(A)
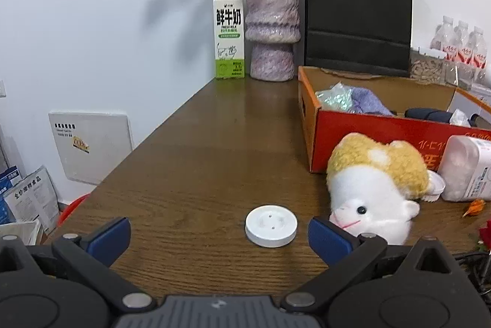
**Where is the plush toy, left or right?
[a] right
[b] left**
[a] right

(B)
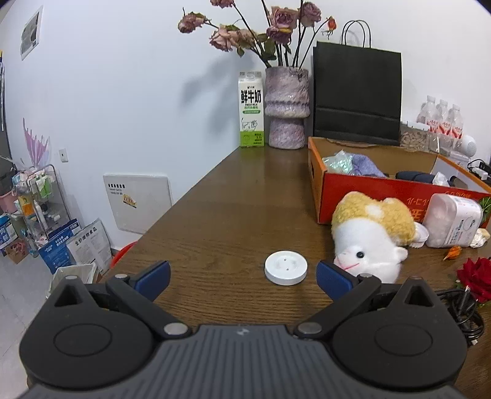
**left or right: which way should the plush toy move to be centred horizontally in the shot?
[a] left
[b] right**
[a] left

